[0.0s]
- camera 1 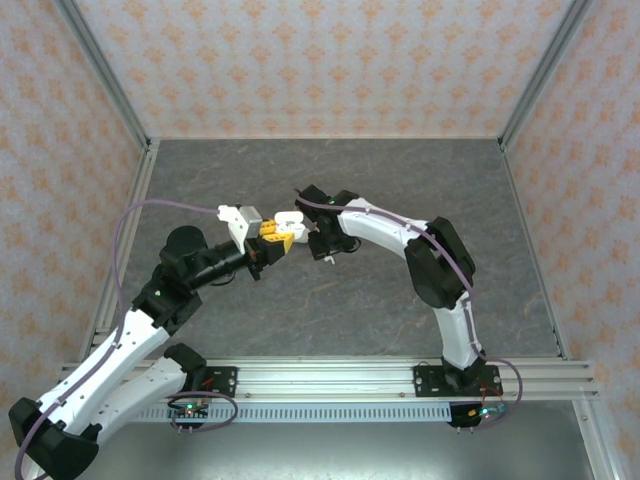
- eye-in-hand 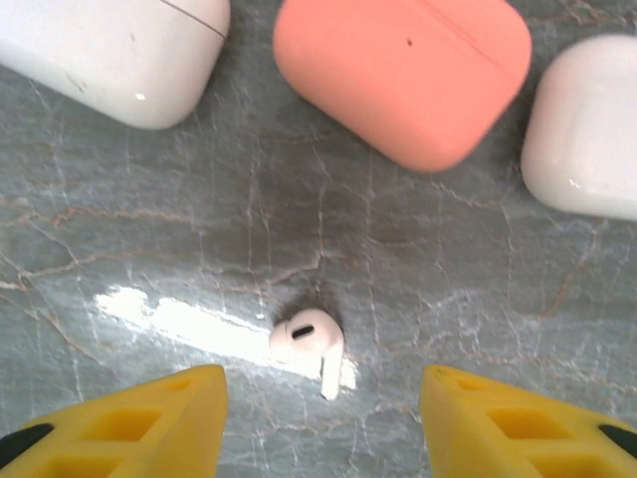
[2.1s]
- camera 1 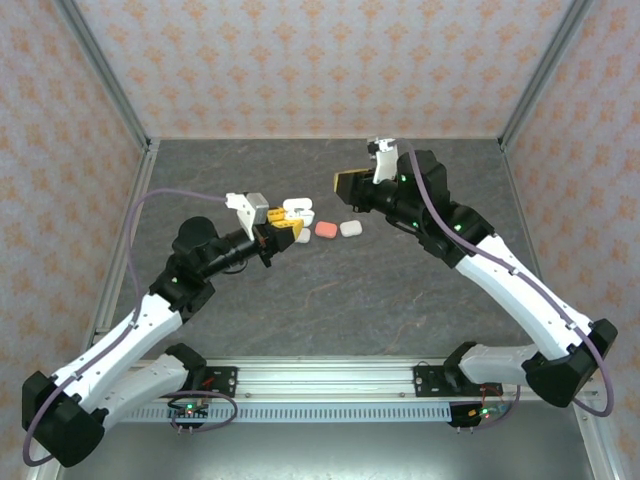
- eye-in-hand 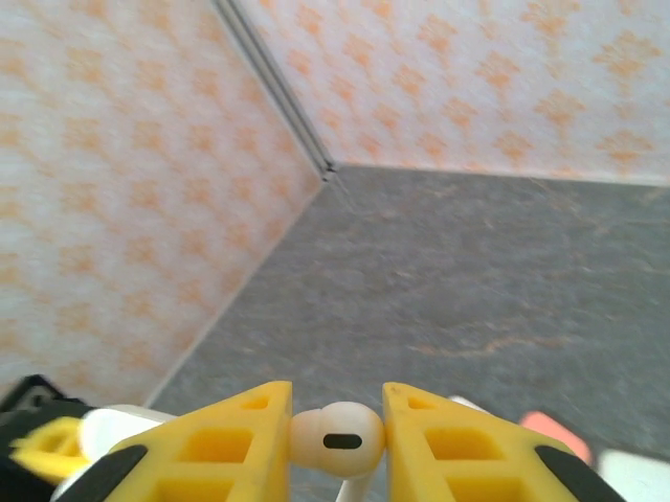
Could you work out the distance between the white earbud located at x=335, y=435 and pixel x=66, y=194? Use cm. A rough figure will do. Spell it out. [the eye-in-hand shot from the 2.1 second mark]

Sixty-six centimetres

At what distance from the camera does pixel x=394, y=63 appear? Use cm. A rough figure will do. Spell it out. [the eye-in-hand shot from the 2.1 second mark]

Sixty-three centimetres

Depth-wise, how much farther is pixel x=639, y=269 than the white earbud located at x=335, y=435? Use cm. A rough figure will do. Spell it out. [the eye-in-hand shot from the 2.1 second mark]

Thirty-six centimetres

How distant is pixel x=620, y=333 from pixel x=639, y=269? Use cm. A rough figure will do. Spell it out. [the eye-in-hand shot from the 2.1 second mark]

Eight centimetres

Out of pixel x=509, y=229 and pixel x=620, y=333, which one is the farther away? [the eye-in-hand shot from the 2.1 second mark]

Pixel x=509, y=229

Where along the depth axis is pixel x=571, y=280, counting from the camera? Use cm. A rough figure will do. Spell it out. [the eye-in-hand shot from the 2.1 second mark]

Forty-seven centimetres

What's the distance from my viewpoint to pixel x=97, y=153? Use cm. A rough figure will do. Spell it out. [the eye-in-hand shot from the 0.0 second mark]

Eleven centimetres

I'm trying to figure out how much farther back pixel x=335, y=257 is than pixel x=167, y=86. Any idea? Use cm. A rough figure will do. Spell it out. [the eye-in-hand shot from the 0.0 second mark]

Three centimetres

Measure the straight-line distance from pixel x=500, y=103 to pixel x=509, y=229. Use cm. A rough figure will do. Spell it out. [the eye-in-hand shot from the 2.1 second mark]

Eighteen centimetres

